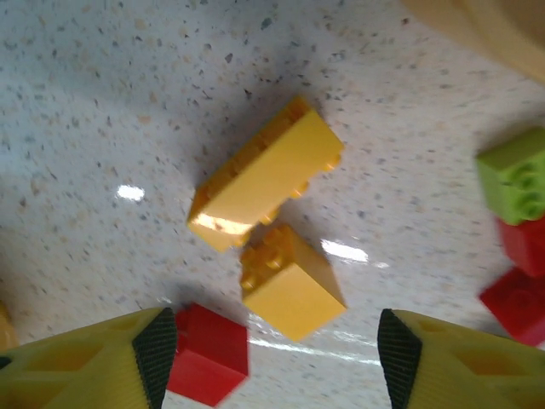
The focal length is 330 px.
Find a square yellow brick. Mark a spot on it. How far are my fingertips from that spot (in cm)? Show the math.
Where the fingertips would meet: pixel (276, 325), depth ≈ 9.3 cm
Square yellow brick: pixel (291, 283), depth ≈ 14.2 cm
Forward = object depth - fingertip depth = 14.2 - 9.3 = 4.9 cm
Right of the fingertips ≈ 0.7 cm
Down from the fingertips ≈ 0.0 cm
Total distance = √(forward² + right² + down²) = √(4.9² + 0.7² + 0.0²) = 4.9 cm
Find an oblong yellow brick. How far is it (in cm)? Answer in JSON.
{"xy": [266, 175], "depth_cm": 11.9}
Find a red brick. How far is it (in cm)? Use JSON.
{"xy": [209, 354], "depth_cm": 16.3}
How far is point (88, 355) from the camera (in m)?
0.068
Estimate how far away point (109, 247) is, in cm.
16.4
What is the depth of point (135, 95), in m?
0.132
